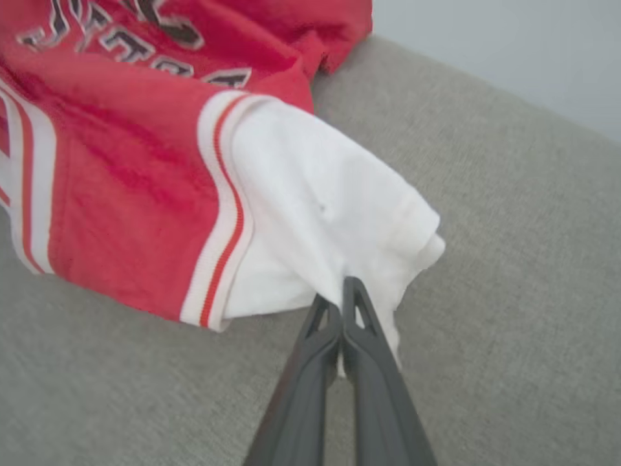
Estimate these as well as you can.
how much deeper in the frame is the spot at pixel <406, 19> than the spot at pixel <486, 90>
[1] 10 cm
[2] 20 cm
[1] 10 cm
how much deeper in the frame is the spot at pixel <527, 134> than the spot at pixel <138, 284>
[1] 1 cm
[2] 3 cm
[3] 5 cm
[4] 10 cm
[4] 10 cm
Tell me the distance between the camera and the spot at pixel <576, 418>.
[1] 8 cm
[2] 2 cm
[3] 4 cm
[4] 15 cm
[4] 15 cm
How far off is the spot at pixel <595, 426> from whoever took this picture?
[1] 14 cm
[2] 8 cm
[1] 14 cm
What is the depth value of the spot at pixel <592, 439>?
[1] 4 cm
[2] 28 cm
[3] 7 cm
[4] 14 cm
[4] 14 cm
